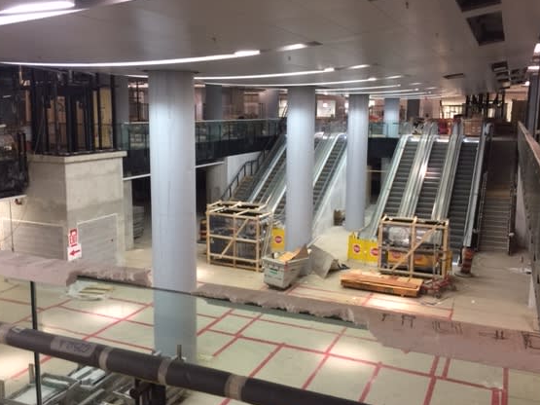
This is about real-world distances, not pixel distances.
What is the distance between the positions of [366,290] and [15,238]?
1011cm

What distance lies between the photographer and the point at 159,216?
33.3ft

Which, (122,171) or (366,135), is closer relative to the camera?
(122,171)

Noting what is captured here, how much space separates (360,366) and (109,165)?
9.44m

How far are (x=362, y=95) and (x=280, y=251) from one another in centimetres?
832

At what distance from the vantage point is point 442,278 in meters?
15.6

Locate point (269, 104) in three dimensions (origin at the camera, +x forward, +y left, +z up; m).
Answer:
(35.40, 0.07, 6.51)

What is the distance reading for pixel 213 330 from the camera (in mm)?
11575

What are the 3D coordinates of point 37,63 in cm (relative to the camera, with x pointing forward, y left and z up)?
(998, 438, 261)

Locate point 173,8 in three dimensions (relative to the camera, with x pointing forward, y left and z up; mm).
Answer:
(4468, 812, 1636)

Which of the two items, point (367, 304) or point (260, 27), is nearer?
point (260, 27)

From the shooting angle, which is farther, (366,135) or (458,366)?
(366,135)

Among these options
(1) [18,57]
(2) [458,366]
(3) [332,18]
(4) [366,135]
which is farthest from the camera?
(4) [366,135]

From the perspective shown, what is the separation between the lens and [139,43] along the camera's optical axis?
6.47 m

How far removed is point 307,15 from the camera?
5.00 metres

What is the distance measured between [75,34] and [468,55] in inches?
281

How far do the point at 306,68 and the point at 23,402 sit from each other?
7688mm

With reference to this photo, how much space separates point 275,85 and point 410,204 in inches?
289

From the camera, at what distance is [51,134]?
60.2ft

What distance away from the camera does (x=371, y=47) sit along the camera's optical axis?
762 centimetres

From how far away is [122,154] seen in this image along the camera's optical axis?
1614 centimetres

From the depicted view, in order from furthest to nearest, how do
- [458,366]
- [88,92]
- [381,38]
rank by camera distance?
[88,92] > [458,366] > [381,38]

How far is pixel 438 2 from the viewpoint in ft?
16.2
